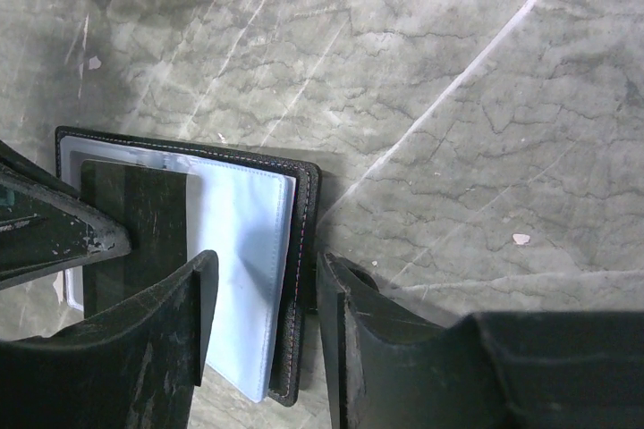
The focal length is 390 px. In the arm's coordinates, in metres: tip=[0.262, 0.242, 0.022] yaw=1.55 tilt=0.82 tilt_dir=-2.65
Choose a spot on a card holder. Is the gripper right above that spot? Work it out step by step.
Card holder: at (297, 292)
Where the gripper would land: (270, 259)
Error right in the image ~ 0.010 m
Error up in the image ~ -0.014 m
Image right, in the arm's axes = (cos(yaw), sin(yaw)) = (cos(1.55), sin(1.55)) = (0.021, 1.000)
Image up, in the arm's axes = (-sin(yaw), cos(yaw)) = (-1.000, 0.021)
Move = error right * image right + error up * image up = 0.010 * (0.021, 1.000) + (-0.014) * (-1.000, 0.021) = (0.014, 0.010) m
Goal = tip + move = (0.262, 0.242) + (0.014, 0.010) = (0.276, 0.252) m
Distance to move = sqrt(0.014**2 + 0.010**2) = 0.017 m
Lined up (within 0.02 m)? 0.017 < 0.02, so yes
